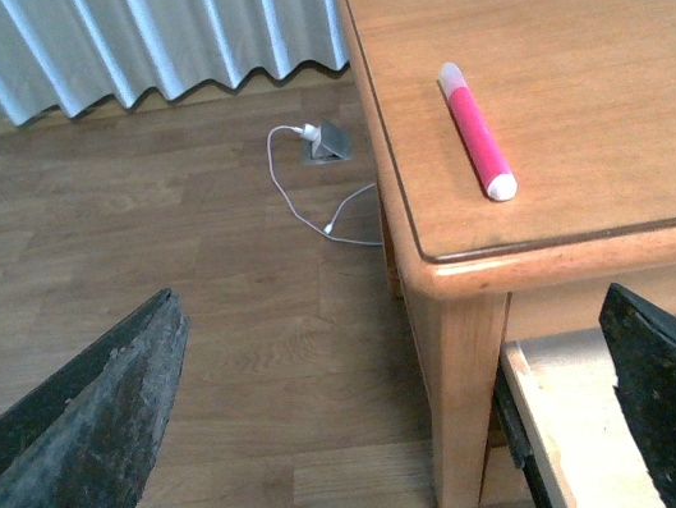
Suppose the picture were reflected as in a mirror. Where would the gripper sit relative to the pink marker at <496, 175>, right or left?
Answer:
right
Where would you grab the drawer at <561, 380>, its left or right side, to pull it out toward the nearest side edge of the image?
Answer:
right
